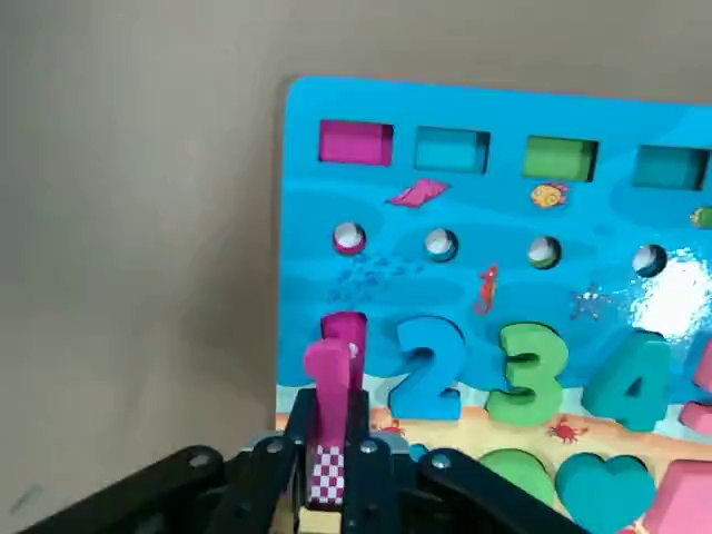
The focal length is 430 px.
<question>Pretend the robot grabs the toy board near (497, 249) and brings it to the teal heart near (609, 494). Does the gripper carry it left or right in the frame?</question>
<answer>right</answer>
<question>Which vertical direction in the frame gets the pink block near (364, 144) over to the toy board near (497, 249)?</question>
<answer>down</answer>
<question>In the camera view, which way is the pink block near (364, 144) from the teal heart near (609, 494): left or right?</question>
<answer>left</answer>
